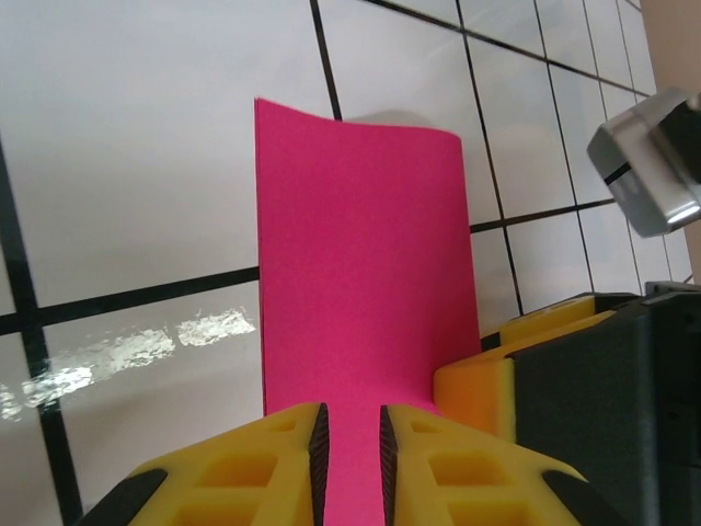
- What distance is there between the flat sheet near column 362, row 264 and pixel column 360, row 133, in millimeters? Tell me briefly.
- Best guess: 49 mm.
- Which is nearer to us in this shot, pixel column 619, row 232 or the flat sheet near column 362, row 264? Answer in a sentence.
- The flat sheet near column 362, row 264 is closer.
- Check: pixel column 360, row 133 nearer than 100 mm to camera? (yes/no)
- no
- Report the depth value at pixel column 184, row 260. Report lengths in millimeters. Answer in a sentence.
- That's 112 mm.
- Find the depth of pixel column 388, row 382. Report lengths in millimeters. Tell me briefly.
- About 154 mm from the camera.
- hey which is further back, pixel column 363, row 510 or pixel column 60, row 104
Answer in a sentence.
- It would be pixel column 363, row 510.
